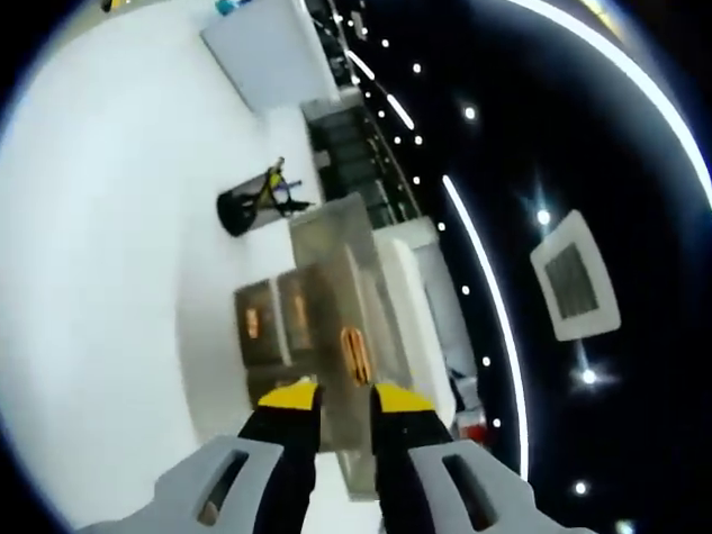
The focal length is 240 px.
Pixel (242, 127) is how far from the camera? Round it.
46 centimeters.
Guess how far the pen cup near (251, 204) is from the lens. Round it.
32 centimeters.
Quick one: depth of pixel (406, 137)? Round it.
504 centimeters.
